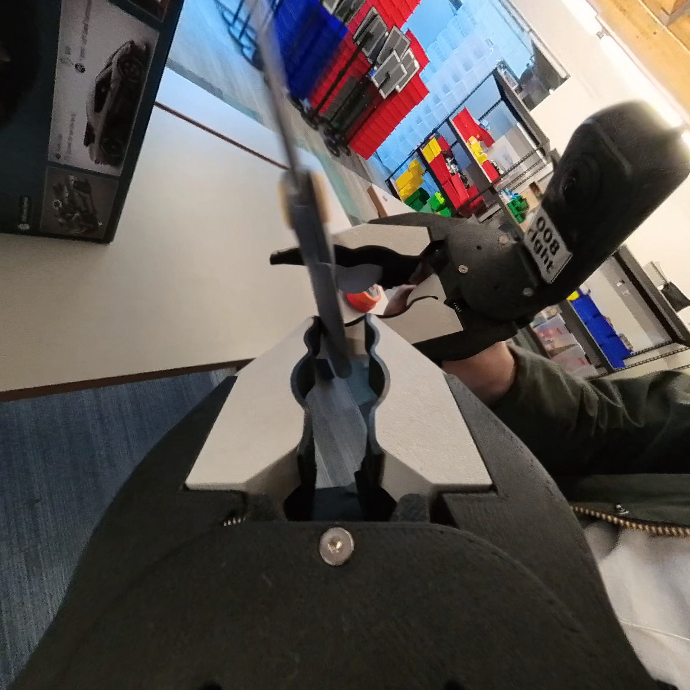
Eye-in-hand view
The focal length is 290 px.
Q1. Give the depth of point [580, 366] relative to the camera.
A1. 11.0ft

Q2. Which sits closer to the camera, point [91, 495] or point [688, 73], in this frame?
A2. point [91, 495]

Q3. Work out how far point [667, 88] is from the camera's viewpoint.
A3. 10.3ft

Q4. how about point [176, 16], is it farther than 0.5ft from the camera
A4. yes

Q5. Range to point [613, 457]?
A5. 1.0ft

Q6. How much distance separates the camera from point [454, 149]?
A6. 13.6ft

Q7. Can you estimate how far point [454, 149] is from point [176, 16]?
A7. 16.2ft

